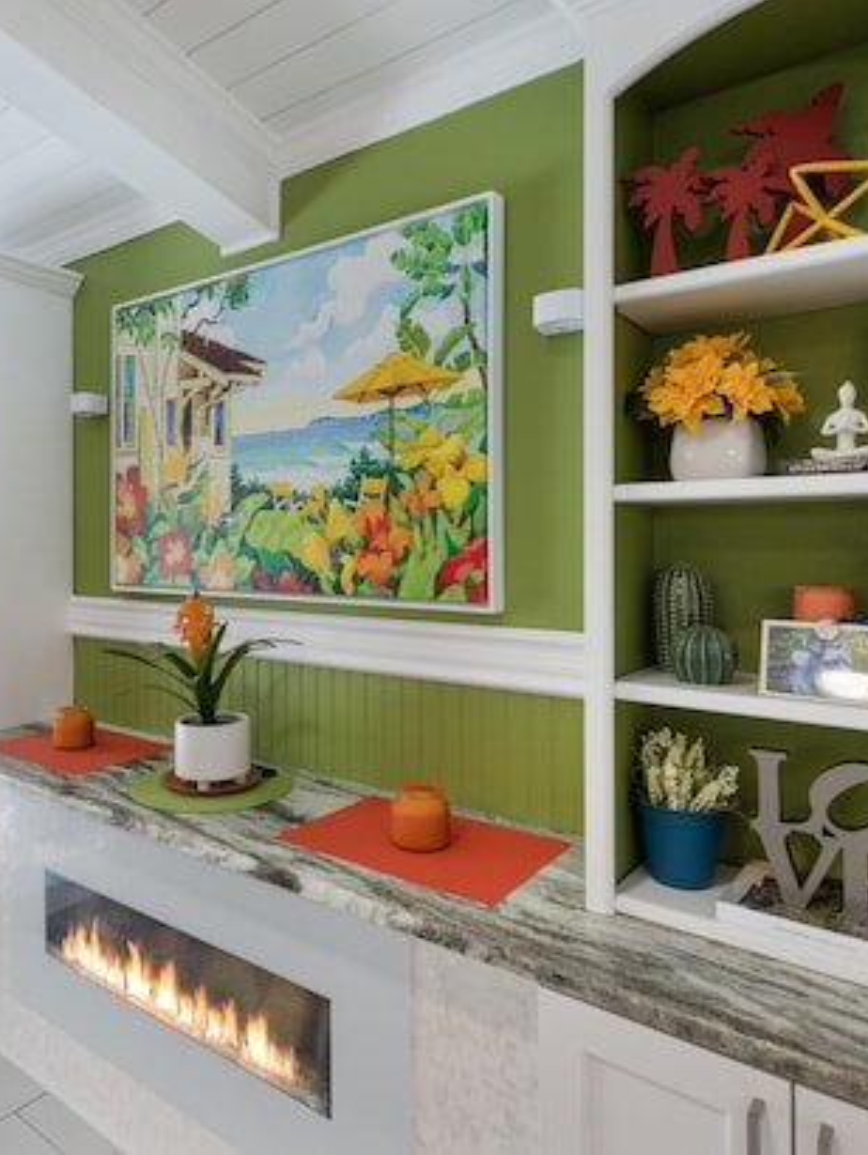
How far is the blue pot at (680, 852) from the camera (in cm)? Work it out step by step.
Edge pixels: (681, 810), (681, 891)
Physical size: about 13.3 cm
Size in the image = 891 - 810 = 81 px
Focal length: about 770 px
Depth = focal length * physical size / size in the image = 770 * 13.3 / 81 = 126.4 cm
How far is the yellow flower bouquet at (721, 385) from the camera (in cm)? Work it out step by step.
Edge pixels: (637, 391), (798, 381)
Physical size: about 26.0 cm
Size in the image = sqrt((798 - 637)^2 + (391 - 381)^2) = 161 px
Depth = focal length * physical size / size in the image = 770 * 26.0 / 161 = 124.3 cm
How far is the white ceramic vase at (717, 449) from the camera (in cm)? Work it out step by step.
Edge pixels: (669, 452), (766, 447)
Physical size: about 15.8 cm
Size in the image = sqrt((766 - 669)^2 + (452 - 447)^2) = 97 px
Depth = focal length * physical size / size in the image = 770 * 15.8 / 97 = 125.4 cm
